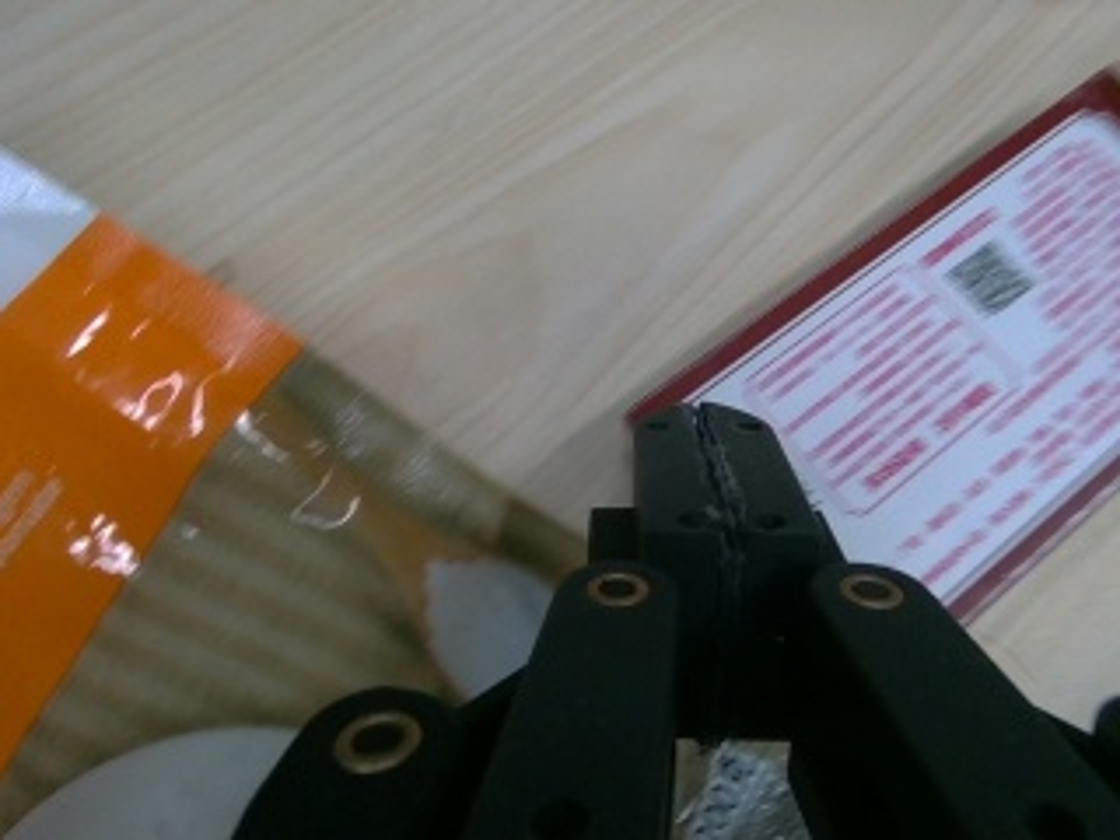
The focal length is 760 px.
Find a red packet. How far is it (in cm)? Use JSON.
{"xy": [988, 362], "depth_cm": 15.4}
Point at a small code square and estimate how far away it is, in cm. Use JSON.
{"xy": [981, 274], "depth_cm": 16.0}
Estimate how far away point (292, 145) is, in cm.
16.9
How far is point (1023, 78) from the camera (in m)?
0.17
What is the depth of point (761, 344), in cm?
15.5
